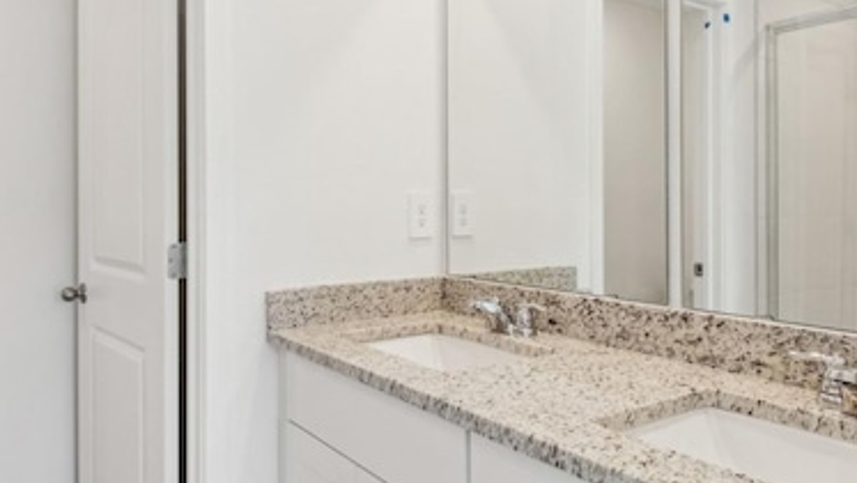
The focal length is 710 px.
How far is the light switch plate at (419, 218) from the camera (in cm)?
200.6
